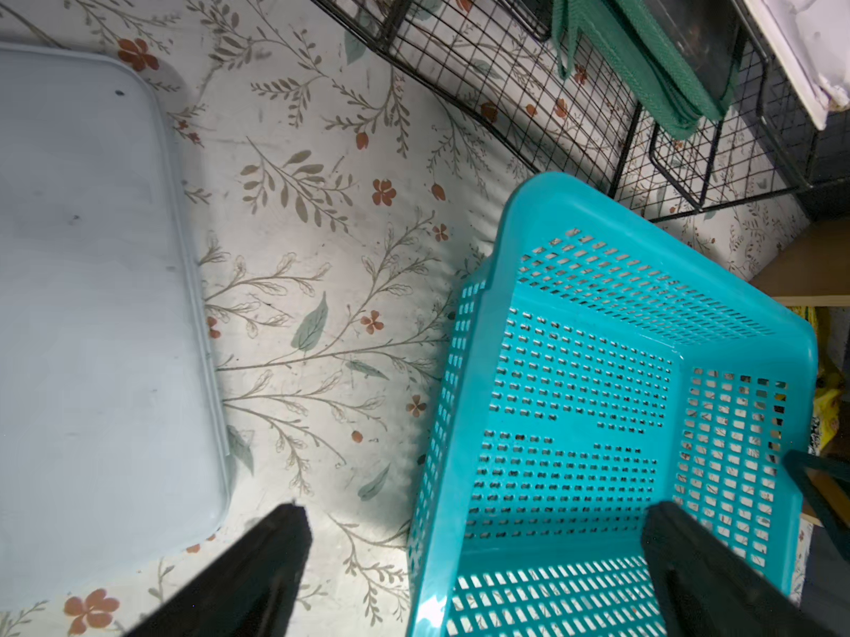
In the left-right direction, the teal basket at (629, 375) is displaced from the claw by 6.1 inches to the right.
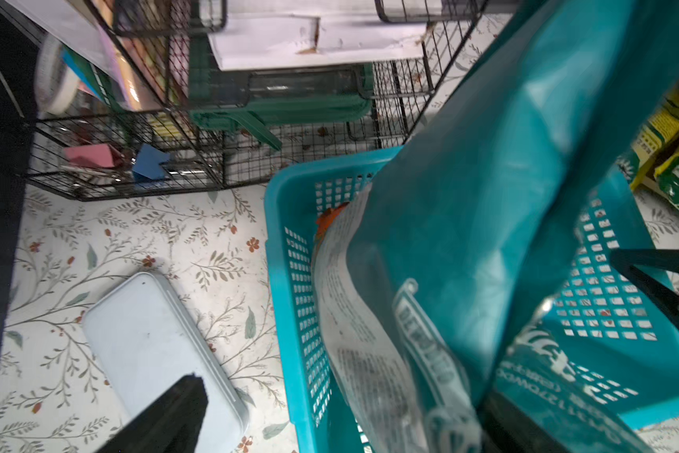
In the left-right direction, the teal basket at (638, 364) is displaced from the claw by 12.1 inches to the right.
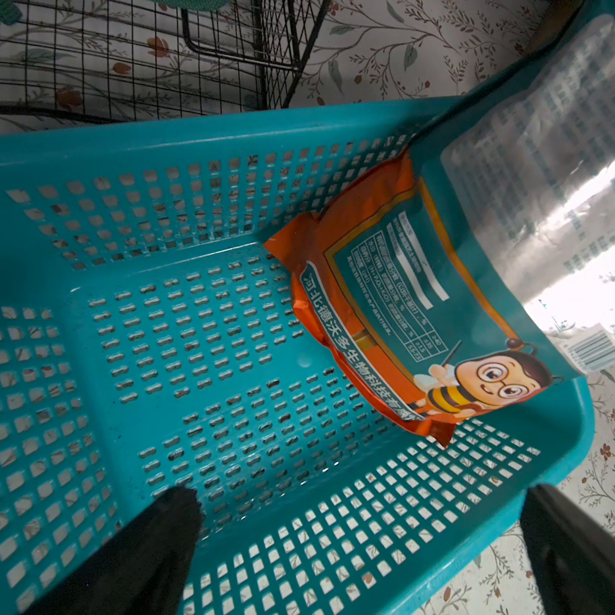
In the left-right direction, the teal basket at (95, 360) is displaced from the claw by 6.7 inches to the left.
